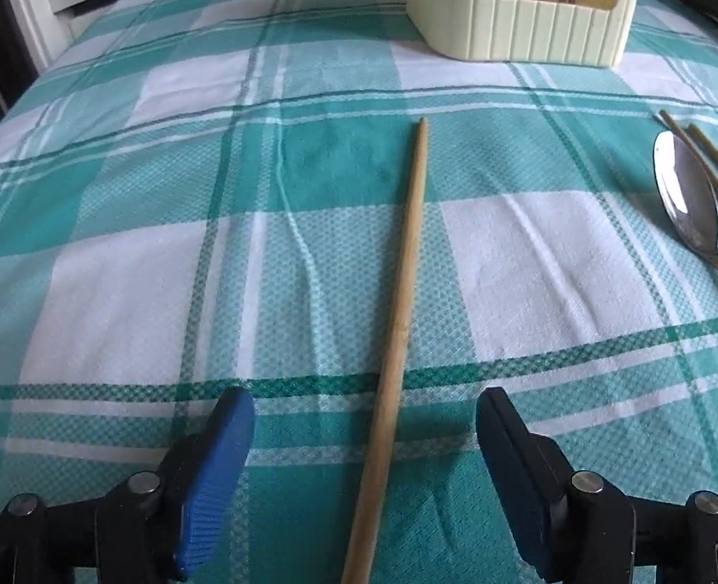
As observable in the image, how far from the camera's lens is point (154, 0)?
1.433ft

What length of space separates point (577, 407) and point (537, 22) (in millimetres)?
248

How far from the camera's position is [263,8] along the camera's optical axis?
0.35 m

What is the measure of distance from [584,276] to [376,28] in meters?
0.26

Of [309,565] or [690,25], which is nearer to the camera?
[309,565]

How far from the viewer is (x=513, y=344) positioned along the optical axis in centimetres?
14.1

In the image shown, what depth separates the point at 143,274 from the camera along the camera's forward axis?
0.545 feet

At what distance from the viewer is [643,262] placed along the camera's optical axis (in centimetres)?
15.6

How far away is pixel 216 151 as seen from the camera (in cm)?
21.1

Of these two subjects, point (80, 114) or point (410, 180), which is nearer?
point (410, 180)

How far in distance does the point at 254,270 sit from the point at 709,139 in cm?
29.5

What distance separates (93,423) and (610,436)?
17.2cm

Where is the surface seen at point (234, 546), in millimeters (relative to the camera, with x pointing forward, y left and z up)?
(106, 35, -72)

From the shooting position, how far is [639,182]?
18.7cm

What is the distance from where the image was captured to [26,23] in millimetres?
461

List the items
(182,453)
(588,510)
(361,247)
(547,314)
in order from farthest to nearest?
1. (361,247)
2. (547,314)
3. (182,453)
4. (588,510)

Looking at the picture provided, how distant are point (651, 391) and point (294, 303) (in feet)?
0.43

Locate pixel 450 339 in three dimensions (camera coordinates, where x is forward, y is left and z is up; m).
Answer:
(0.143, -0.030, -0.016)

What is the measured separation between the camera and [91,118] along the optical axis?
0.828ft

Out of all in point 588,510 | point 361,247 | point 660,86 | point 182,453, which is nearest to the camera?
point 588,510

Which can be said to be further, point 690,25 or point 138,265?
point 690,25

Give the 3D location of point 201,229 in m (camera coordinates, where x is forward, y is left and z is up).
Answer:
(0.179, 0.067, 0.026)

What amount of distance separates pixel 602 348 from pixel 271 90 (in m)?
0.23
